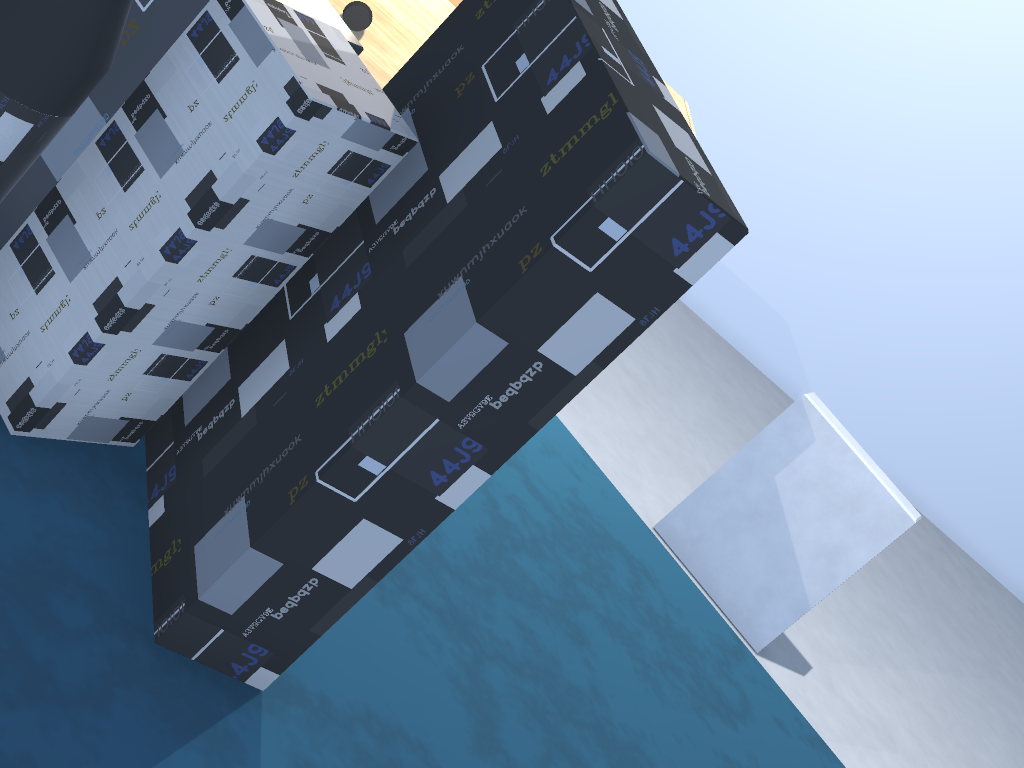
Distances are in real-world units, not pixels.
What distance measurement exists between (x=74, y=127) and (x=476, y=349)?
0.863ft

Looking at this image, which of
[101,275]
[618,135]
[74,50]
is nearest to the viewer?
[618,135]

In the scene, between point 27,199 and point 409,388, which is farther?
point 27,199

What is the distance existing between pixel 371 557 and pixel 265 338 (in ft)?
0.383

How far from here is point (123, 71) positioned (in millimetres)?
738

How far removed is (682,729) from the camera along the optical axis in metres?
0.945

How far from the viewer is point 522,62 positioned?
0.654 meters

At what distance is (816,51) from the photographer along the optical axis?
382.8 cm

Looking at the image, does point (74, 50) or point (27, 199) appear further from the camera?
point (27, 199)

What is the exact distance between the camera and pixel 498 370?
60.4 centimetres

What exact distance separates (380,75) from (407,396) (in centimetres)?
101.0

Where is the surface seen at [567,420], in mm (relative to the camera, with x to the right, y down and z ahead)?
(99, 65, 2965)

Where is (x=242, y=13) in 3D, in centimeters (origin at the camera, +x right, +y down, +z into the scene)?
(-10.4, -14.2, 63.7)

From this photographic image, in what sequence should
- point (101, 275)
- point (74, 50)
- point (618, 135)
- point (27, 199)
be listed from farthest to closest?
point (27, 199) > point (101, 275) > point (74, 50) > point (618, 135)

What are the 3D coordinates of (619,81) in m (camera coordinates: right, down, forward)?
(0.039, -0.111, 0.607)

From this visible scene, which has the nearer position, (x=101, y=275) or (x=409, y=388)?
(x=409, y=388)

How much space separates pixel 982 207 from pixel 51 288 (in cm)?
358.9

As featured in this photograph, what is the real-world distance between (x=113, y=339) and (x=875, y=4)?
3.372 meters

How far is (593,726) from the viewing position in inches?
34.26

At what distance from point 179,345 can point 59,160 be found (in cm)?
12.3

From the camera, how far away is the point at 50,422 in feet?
2.260

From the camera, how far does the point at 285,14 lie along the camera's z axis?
0.662 m

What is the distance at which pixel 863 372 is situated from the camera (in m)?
4.195
